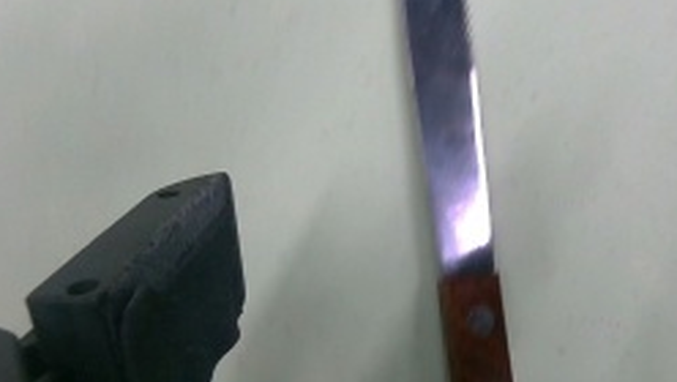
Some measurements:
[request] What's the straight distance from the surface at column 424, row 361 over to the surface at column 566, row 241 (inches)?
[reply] They're about 1.8 in apart.
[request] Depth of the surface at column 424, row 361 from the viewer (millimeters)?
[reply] I'd estimate 130 mm.
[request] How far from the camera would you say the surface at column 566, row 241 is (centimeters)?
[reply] Somewhere near 13.7 cm.
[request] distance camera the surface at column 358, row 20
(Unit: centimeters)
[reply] 13.9 cm.
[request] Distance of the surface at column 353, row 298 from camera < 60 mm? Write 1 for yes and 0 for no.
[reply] 0
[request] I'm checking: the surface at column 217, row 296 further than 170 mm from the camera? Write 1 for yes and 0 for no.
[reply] 0
